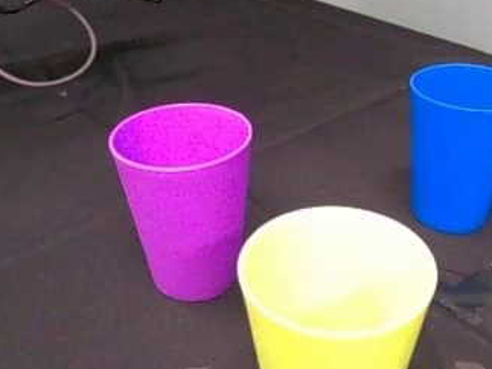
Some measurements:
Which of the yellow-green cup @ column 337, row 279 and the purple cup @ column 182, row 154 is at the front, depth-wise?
I'd say the yellow-green cup.

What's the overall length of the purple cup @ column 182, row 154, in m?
It's 0.093 metres long.

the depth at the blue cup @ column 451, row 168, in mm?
I'd say 312 millimetres.

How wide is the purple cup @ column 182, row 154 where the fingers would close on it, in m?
Approximately 0.053 metres.

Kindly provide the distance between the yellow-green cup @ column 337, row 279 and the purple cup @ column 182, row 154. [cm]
Around 12.0 centimetres, point to point.

